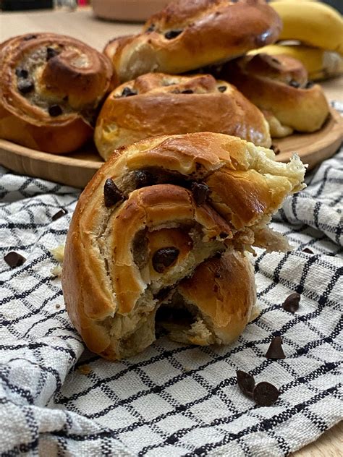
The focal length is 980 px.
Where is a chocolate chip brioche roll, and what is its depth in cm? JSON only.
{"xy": [173, 241], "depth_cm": 35.7}
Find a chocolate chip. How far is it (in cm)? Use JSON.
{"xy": [245, 382], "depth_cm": 35.8}
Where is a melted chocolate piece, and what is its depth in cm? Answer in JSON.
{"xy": [112, 194], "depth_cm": 36.0}
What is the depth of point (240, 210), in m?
0.35
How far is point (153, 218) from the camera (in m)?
0.35
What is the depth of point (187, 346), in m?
0.38
